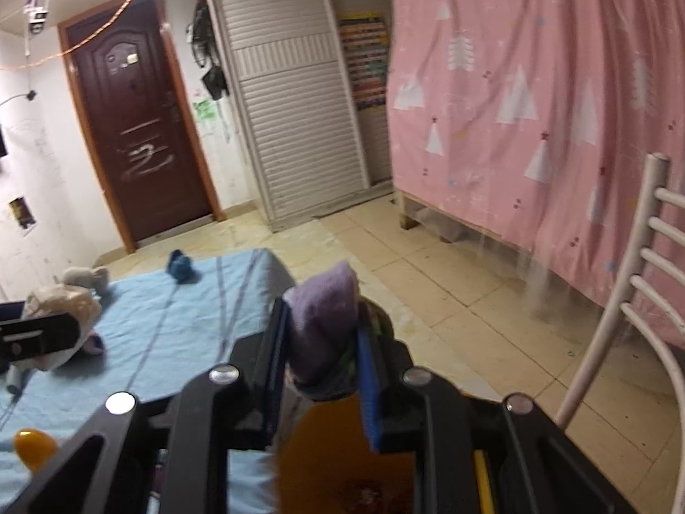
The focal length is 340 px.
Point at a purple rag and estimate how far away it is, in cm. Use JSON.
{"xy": [323, 303], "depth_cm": 10.7}
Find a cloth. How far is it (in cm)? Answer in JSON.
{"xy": [562, 44], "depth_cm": 74.7}
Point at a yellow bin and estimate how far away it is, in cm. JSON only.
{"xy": [326, 453], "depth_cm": 32.7}
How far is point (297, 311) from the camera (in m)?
0.110
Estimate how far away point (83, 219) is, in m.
2.306
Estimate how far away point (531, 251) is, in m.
1.044
